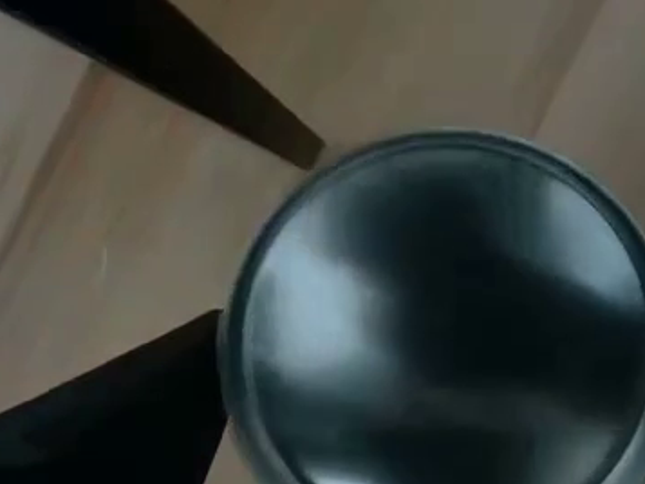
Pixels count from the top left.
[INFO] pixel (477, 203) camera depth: 3 inches
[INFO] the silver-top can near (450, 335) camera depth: 3 inches
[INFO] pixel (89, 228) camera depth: 8 inches
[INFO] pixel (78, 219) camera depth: 8 inches
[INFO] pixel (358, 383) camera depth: 3 inches
